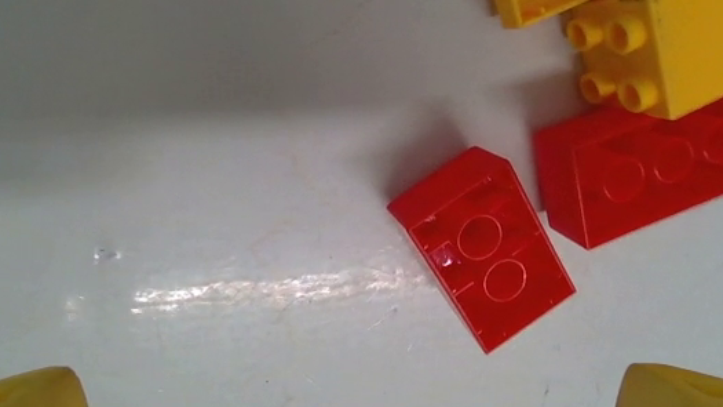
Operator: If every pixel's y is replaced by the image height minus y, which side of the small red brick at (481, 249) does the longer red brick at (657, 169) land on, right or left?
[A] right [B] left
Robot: [A]
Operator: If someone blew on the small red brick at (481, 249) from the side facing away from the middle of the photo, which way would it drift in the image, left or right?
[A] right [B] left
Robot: [B]
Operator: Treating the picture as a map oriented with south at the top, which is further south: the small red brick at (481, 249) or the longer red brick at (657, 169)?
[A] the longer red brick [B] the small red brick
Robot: [A]
